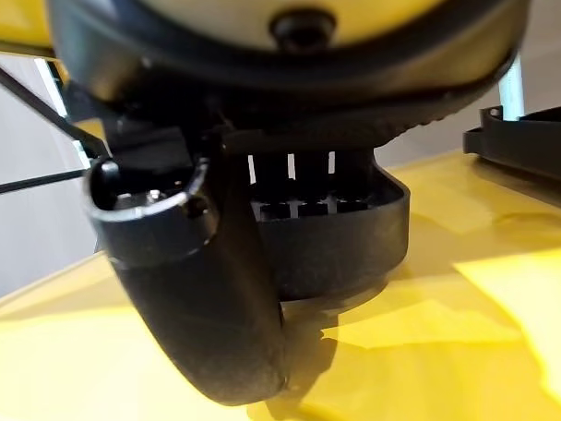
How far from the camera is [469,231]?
0.168m

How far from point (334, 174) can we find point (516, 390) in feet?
0.308

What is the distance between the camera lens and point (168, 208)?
0.164 ft

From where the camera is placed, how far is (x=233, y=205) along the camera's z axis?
0.061 m

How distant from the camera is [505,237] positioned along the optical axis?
15.3 centimetres

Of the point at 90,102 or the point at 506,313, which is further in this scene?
the point at 506,313

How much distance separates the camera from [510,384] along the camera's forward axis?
8.3 cm

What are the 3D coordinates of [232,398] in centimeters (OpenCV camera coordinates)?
(-1.3, 5.1, 7.4)

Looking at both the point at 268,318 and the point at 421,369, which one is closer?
the point at 268,318

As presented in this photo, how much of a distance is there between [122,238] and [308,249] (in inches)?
2.56

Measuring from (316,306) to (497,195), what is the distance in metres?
0.176

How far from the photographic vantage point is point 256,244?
0.068m

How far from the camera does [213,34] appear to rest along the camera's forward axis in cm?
4.5

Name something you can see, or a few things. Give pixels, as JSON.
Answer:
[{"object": "shelf", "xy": [452, 358]}]

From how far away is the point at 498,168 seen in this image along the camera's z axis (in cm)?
26.8

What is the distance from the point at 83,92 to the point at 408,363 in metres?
0.124

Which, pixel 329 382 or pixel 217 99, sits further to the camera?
pixel 329 382

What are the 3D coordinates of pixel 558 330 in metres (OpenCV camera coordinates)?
(0.098, 0.042, 0.095)
